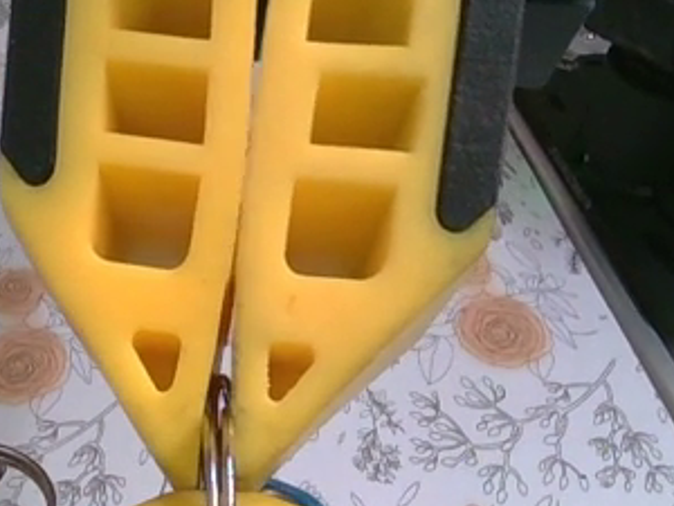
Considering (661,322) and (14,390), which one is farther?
(661,322)

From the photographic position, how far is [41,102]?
89 millimetres

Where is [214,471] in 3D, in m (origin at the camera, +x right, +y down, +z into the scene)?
(-0.012, 0.022, 0.087)

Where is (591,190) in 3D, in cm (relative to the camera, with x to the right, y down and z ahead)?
(12.1, -3.1, 44.7)

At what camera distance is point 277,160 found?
9.0 centimetres

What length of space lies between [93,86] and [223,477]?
0.04 metres

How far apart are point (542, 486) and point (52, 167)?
28.5cm

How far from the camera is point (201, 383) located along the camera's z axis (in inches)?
3.51

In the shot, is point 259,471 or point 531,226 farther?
point 531,226

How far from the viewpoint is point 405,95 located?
3.70 inches

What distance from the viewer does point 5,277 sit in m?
0.38

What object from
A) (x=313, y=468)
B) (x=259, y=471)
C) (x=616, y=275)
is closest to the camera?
(x=259, y=471)

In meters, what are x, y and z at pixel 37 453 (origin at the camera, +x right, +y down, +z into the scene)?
(-0.113, 0.076, 0.320)

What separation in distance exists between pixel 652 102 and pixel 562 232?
7.1 cm

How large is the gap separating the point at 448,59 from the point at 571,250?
0.35 meters

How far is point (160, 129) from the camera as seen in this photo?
0.319 ft

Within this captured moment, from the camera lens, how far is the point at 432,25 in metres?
0.09

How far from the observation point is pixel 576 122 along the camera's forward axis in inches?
18.92

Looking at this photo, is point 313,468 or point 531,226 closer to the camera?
point 313,468

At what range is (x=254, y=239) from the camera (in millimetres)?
90

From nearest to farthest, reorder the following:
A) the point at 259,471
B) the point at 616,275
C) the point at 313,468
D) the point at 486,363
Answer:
the point at 259,471, the point at 313,468, the point at 486,363, the point at 616,275

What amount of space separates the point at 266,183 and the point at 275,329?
1.5cm
